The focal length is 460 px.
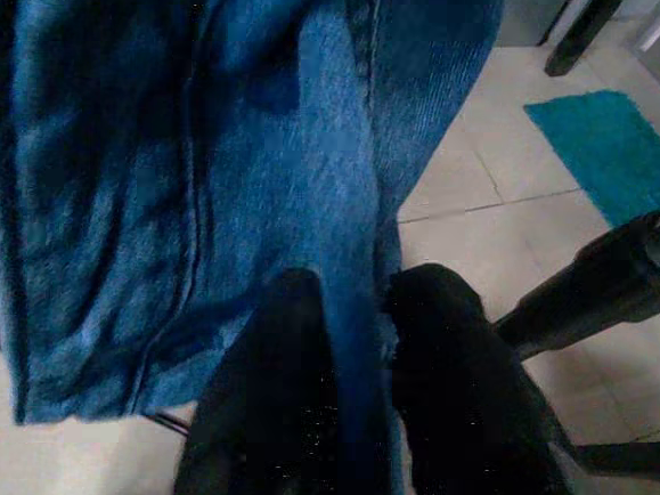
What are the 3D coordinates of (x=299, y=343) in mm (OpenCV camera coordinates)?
(-5, 14, 67)

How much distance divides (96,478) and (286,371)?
0.873 metres

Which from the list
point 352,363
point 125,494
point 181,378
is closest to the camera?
point 352,363

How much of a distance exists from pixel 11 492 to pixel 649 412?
44.19 inches

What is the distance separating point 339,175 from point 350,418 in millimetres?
36

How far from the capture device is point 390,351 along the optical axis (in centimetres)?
7.4

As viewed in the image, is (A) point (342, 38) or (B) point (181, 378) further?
(B) point (181, 378)

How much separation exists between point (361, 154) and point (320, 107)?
1.0 centimetres

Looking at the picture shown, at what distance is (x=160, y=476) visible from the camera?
778mm

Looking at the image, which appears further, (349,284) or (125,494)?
(125,494)

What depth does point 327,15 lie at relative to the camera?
74 millimetres

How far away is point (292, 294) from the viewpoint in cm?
7.4

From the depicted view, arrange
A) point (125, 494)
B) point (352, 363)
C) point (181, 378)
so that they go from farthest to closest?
1. point (125, 494)
2. point (181, 378)
3. point (352, 363)

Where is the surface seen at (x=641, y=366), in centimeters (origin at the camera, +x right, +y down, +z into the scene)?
(60.9, 23.3, 92.9)

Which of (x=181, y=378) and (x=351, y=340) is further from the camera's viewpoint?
(x=181, y=378)

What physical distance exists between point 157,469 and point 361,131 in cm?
86.2

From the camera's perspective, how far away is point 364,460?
6.6 cm

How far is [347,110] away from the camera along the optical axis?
74mm

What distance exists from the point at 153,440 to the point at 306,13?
2.842 ft

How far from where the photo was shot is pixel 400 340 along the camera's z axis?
7.5cm

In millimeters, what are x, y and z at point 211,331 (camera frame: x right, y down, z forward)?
(-29, 20, 112)

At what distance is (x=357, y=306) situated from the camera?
72 mm

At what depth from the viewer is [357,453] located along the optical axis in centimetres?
6.7
